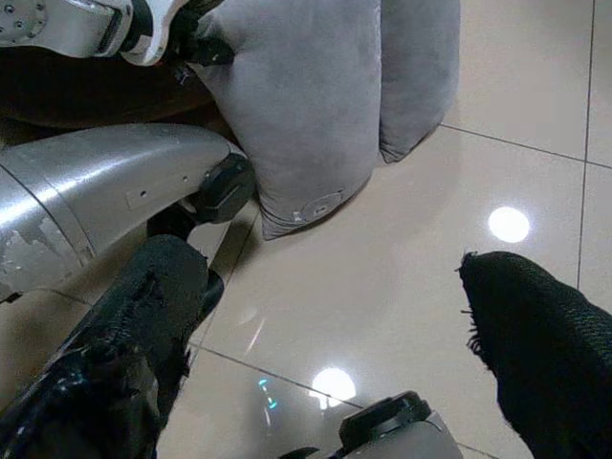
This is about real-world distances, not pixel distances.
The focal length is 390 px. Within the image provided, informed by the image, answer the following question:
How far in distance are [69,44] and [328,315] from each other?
1.647ft

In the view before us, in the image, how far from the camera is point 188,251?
98 mm

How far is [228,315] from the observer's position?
656mm

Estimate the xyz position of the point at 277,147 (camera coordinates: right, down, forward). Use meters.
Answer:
(-0.037, -0.103, 0.513)

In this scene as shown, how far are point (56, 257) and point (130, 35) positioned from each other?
0.190 meters

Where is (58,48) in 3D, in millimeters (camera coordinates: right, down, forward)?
(-189, -137, 299)

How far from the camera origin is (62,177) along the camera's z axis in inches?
11.04

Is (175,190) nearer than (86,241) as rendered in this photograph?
No

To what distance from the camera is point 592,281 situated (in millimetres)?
656

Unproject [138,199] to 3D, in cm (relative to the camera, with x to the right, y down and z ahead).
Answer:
(-15.0, -2.4, 34.8)

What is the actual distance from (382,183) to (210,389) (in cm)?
46.8

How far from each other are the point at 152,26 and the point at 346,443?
0.414 metres

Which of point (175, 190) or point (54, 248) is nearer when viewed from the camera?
point (54, 248)

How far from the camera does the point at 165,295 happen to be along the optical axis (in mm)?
80

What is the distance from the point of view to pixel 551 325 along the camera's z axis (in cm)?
7.0

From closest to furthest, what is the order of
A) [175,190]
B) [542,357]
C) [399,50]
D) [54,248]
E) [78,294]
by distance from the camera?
[542,357] < [54,248] < [175,190] < [399,50] < [78,294]

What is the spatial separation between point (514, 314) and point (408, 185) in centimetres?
68.1

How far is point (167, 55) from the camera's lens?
36.2cm

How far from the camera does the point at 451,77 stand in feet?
2.399

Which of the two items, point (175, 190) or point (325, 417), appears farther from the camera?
point (325, 417)

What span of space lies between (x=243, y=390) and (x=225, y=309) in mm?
133

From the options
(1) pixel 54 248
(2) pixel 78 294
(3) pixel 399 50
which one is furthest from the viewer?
(2) pixel 78 294

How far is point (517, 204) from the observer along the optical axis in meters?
0.720
